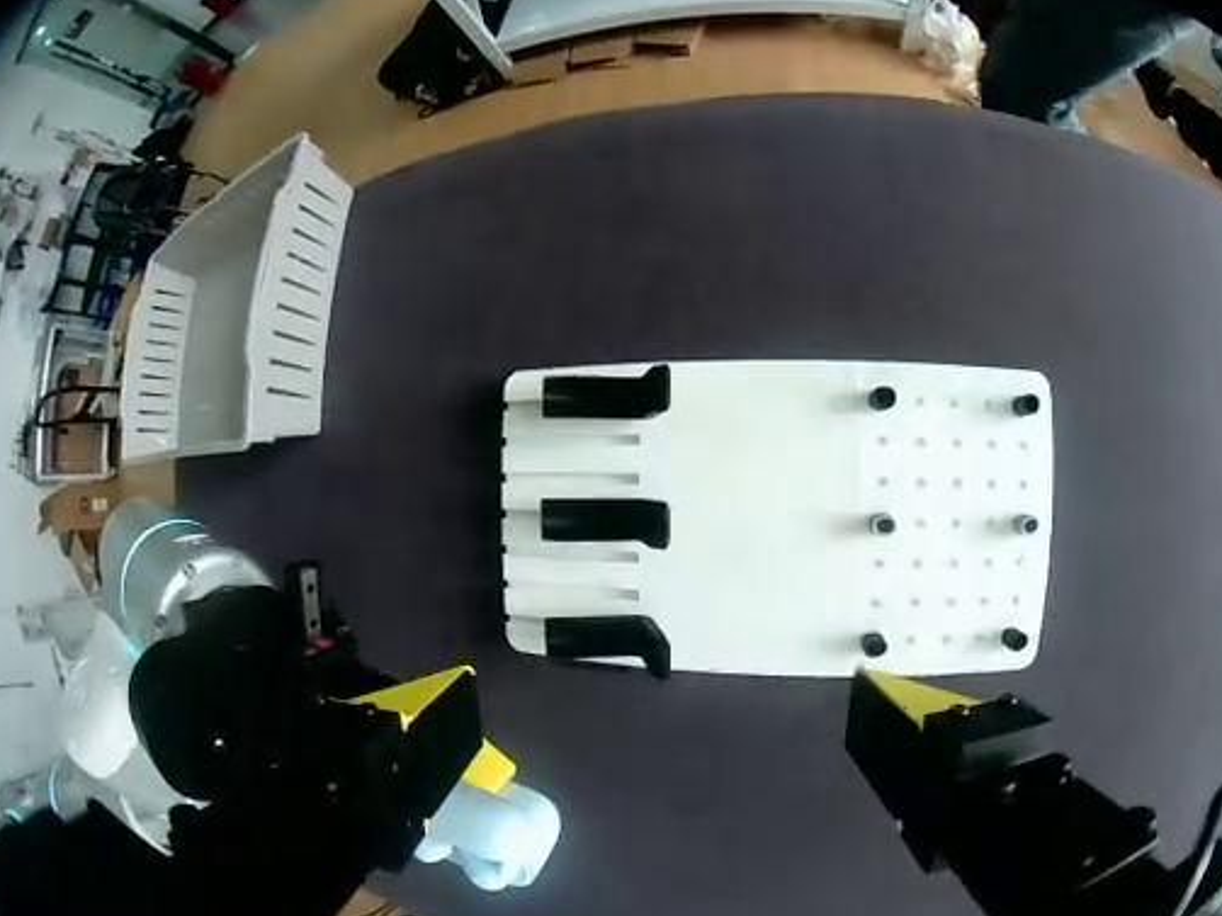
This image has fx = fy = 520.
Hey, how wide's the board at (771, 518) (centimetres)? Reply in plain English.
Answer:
The board at (771, 518) has a width of 15.9 centimetres.
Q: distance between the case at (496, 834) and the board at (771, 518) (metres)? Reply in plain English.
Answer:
The 3D distance between the case at (496, 834) and the board at (771, 518) comes to 0.184 metres.
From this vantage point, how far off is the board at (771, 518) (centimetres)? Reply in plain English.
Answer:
The board at (771, 518) lies at roughly 24.7 centimetres from the camera.
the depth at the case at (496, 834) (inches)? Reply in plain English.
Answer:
Looking through the camera, the case at (496, 834) is about 4.3 inches away.
